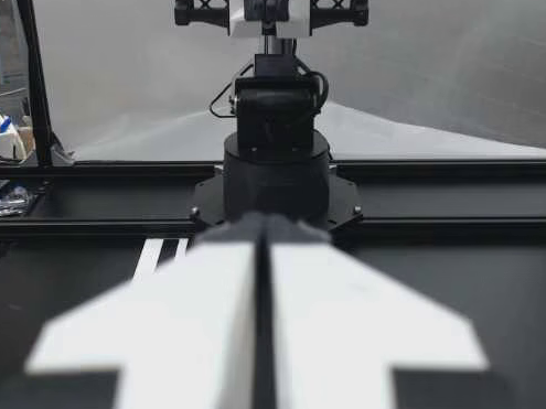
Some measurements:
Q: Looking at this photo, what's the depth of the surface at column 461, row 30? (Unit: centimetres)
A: approx. 93.7 cm
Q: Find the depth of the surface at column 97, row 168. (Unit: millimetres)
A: approx. 885 mm
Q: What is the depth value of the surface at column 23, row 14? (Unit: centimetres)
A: approx. 85.8 cm
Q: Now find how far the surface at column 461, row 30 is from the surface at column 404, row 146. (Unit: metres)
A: approx. 0.169 m
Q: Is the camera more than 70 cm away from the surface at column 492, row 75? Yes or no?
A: yes
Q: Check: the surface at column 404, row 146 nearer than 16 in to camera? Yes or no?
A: no
